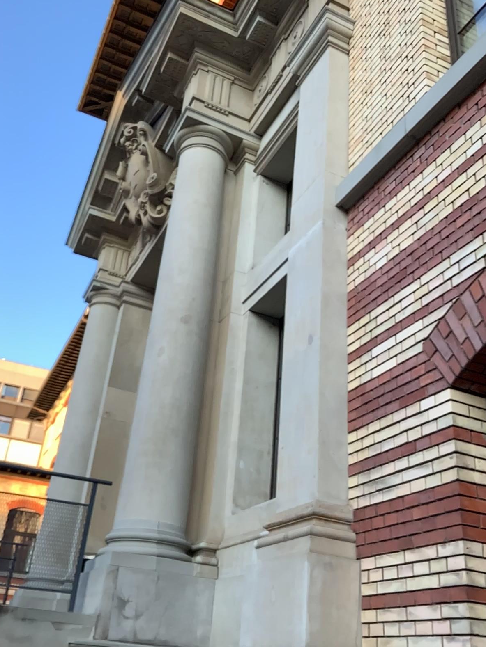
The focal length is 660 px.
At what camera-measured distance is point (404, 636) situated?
3360 mm

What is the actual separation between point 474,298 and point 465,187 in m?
0.74

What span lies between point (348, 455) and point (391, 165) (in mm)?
2113

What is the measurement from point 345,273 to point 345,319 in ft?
1.30

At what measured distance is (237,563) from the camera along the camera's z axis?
4739 millimetres

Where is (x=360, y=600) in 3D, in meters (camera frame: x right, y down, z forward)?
(0.67, 1.57, 3.73)

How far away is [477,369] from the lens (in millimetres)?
3482

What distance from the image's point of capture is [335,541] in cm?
389

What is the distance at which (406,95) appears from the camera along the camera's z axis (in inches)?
191

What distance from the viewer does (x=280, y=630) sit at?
3.65 meters

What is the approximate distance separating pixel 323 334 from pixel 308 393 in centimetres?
46

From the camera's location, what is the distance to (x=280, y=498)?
4516 mm

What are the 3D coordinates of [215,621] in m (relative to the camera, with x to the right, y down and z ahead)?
(-0.18, 1.99, 4.41)

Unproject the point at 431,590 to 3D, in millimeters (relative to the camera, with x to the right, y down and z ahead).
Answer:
(945, 1341, 3296)

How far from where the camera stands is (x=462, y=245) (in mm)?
3744

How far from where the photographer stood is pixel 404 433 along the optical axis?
150 inches
